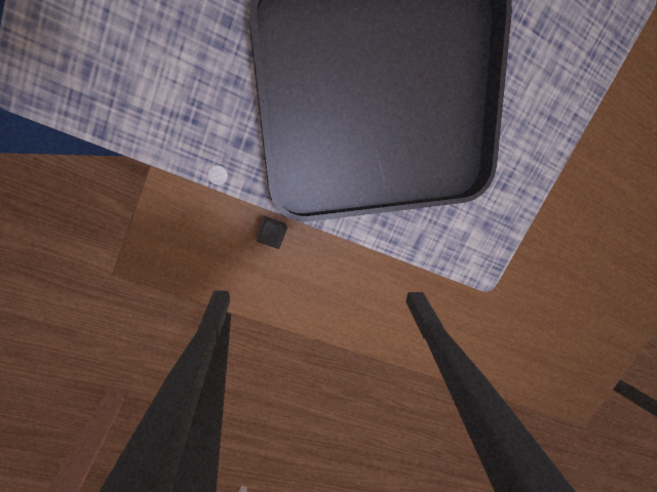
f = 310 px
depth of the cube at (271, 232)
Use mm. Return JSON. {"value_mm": 299}
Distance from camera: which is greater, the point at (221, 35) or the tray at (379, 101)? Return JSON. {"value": "tray at (379, 101)"}
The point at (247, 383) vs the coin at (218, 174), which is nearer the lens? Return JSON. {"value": "coin at (218, 174)"}
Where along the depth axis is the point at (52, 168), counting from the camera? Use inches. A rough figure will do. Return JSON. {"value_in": 40}
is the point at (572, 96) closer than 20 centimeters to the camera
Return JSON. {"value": false}
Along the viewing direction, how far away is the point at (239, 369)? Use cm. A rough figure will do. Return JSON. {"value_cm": 142}
